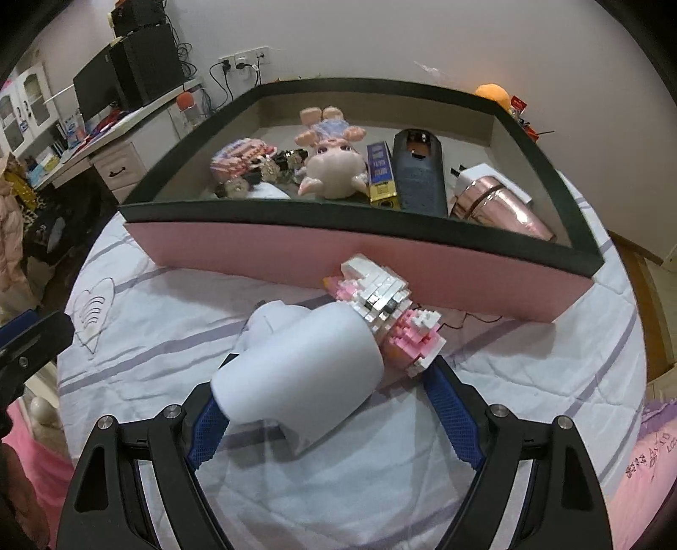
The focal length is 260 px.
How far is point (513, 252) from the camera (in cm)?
8.9
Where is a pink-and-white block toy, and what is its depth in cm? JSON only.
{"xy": [405, 333], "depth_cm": 9.4}
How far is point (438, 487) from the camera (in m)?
0.08
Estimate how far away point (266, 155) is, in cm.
19.2
